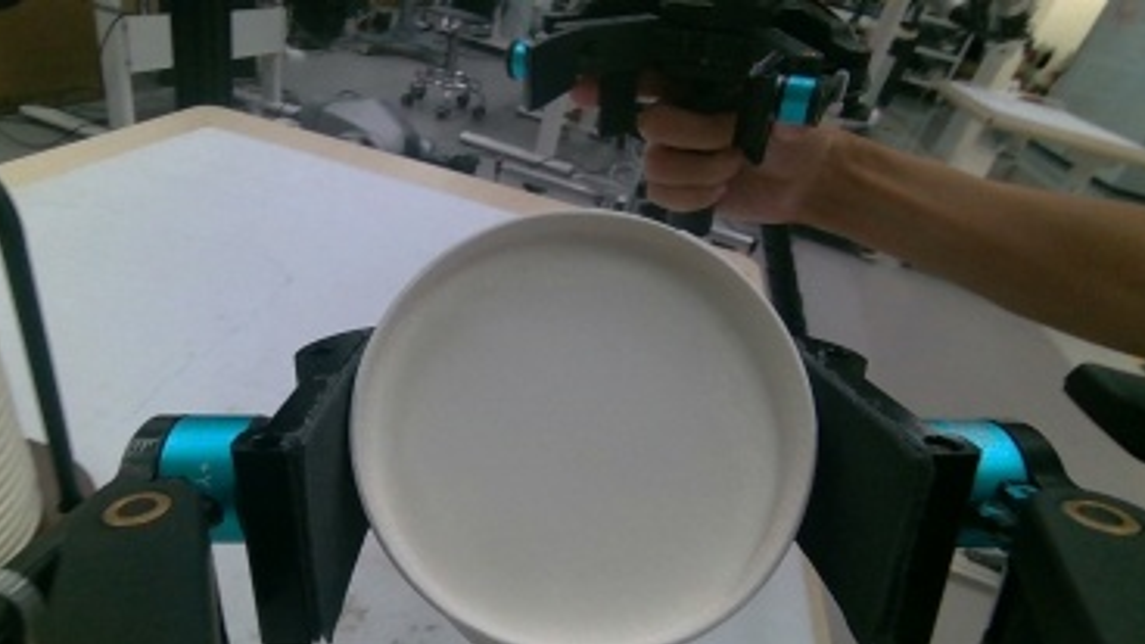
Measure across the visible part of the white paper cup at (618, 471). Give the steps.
Physical size ≈ 5.6 cm
Edges: (422, 274), (747, 600)
Size in the image = √((747 − 422)² + (600 − 274)²) = 460 px
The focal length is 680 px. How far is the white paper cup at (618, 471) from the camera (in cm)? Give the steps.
Distance from the camera = focal length × physical size ÷ size in the image = 680 × 5.6 ÷ 460 = 8.3 cm
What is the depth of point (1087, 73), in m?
3.82
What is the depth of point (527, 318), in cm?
8.9
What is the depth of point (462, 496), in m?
0.08
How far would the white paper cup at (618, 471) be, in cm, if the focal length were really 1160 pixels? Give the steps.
Distance from the camera = focal length × physical size ÷ size in the image = 1160 × 5.6 ÷ 460 = 14.1 cm
